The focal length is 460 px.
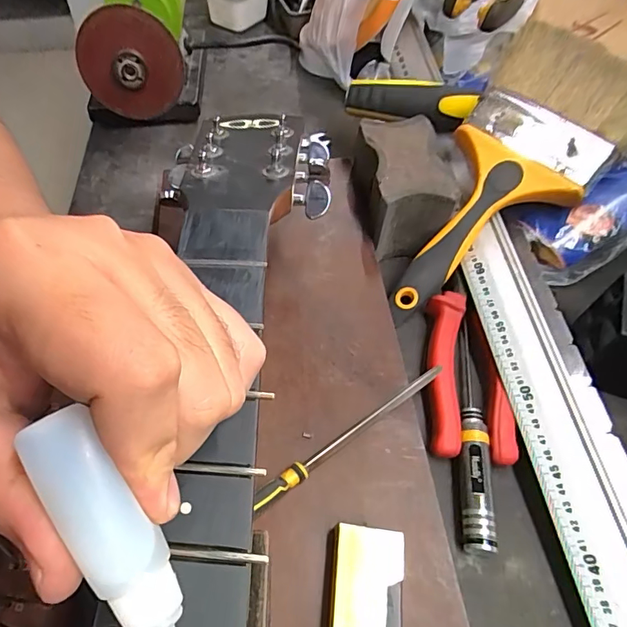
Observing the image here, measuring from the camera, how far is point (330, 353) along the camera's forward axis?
31.7cm

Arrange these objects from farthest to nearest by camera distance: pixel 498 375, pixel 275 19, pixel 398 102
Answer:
pixel 275 19
pixel 398 102
pixel 498 375

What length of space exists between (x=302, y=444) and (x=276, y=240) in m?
0.179

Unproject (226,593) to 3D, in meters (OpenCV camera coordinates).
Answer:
(-0.028, 0.089, 0.132)

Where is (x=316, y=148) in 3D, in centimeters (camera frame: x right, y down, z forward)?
(-0.2, -11.5, 35.0)

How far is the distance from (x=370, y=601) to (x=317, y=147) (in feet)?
0.957

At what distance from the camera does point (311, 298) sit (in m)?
0.349

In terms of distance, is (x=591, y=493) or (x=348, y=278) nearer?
(x=591, y=493)

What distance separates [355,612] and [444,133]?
14.71 inches

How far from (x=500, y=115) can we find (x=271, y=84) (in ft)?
0.974

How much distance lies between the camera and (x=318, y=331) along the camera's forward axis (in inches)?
12.96

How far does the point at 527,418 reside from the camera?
30.6 centimetres

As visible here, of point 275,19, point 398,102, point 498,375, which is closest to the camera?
point 498,375

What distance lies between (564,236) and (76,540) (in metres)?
0.391

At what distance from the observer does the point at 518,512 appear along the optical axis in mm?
289

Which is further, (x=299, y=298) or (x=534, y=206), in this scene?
(x=534, y=206)

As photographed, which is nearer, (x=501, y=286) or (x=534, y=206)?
(x=501, y=286)

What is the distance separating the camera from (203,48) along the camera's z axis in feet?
1.731

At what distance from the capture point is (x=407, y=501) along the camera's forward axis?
259 millimetres

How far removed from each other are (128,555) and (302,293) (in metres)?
0.263

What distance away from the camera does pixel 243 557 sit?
0.456ft

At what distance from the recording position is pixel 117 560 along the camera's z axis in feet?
0.332

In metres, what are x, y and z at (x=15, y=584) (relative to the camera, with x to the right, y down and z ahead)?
(-0.166, 0.152, 0.215)
